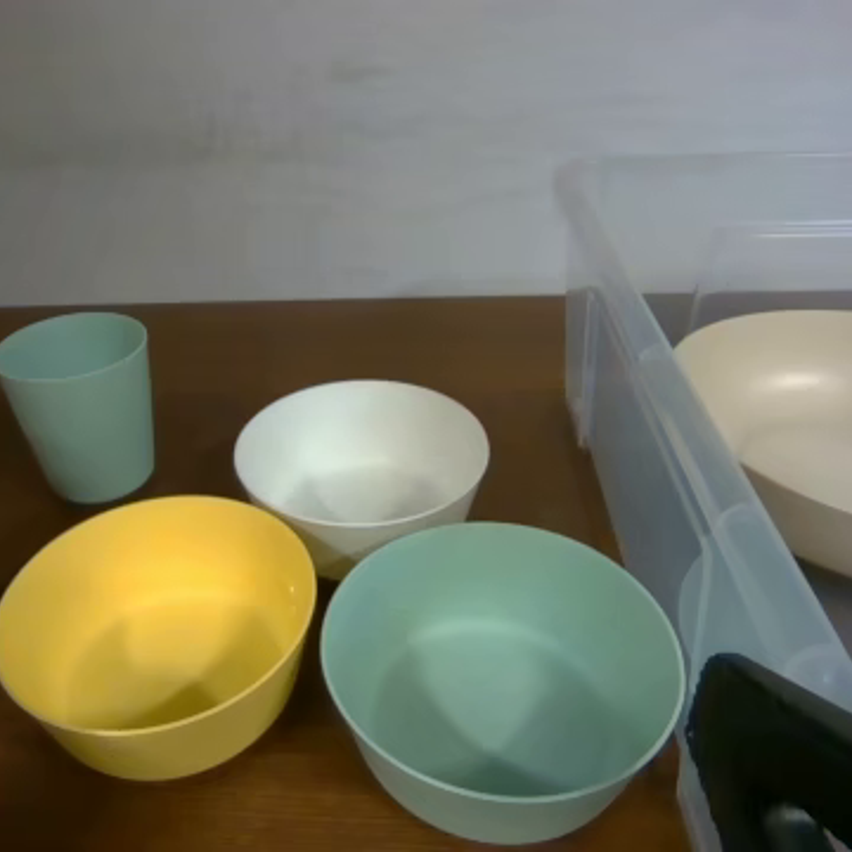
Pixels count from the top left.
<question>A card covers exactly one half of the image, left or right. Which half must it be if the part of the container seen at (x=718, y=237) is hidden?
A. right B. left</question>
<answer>A</answer>
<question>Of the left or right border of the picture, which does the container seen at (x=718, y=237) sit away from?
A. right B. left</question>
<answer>B</answer>
